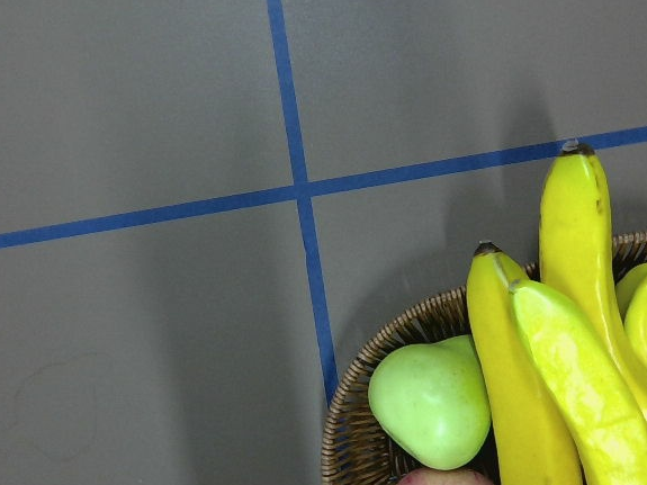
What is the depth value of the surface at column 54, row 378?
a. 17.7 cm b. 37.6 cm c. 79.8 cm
b
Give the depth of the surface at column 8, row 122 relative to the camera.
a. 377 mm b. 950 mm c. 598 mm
a
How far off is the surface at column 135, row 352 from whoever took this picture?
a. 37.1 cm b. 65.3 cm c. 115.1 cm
a
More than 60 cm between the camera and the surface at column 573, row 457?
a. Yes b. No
b
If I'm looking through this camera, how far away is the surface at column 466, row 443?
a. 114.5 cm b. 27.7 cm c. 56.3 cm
b
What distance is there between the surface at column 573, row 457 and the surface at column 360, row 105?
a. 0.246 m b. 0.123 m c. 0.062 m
a
